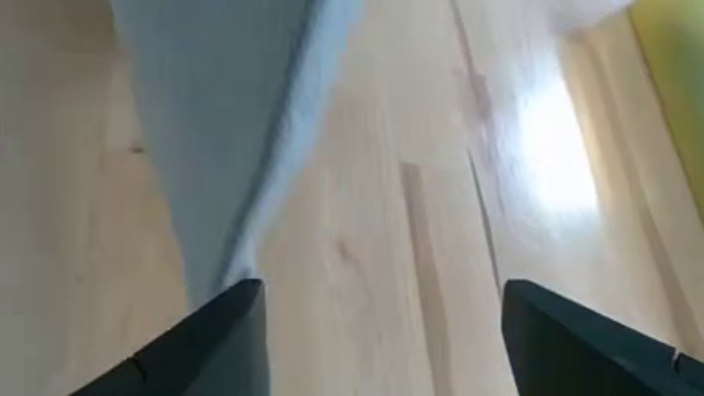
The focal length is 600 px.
Relative to the camera, pixel (171, 281) sits at a depth of 212 mm.
The z-distance from the camera to pixel (21, 253) is 194 mm.
The estimated depth of pixel (429, 57) from the camera is 328 mm.
In the comparison between pixel (28, 250) and pixel (417, 79), the closer to the camera is pixel (28, 250).
Going straight from pixel (171, 281) to pixel (420, 110) covers 157 mm.
Pixel (384, 118) lies at roughly 294 mm from the camera.
In camera coordinates, pixel (420, 110) has a depth of 307 mm.
The 3D distance between pixel (429, 57) and pixel (28, 250) comes to 221 mm.
